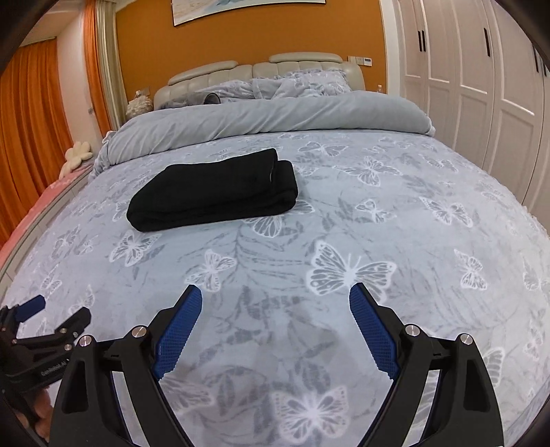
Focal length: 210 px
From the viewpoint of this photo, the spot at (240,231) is 32.7 cm away.
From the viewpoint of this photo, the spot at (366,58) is 141.6 cm away.
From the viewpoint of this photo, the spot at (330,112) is 73.0 cm away.
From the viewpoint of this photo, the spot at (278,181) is 34.7 cm away.
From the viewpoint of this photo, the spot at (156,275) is 27.1 cm away.
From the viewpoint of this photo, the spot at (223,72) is 136.0 cm away.
